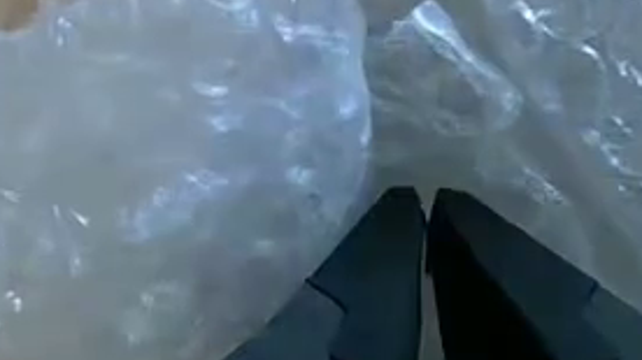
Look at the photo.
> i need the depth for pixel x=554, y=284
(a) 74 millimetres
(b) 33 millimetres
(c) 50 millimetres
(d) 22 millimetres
(a)
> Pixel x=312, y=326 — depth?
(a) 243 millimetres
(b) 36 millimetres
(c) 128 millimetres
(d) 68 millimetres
(d)
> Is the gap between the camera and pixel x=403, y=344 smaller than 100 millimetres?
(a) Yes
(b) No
(a)
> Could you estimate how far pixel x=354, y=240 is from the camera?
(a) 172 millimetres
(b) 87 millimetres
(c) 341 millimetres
(b)
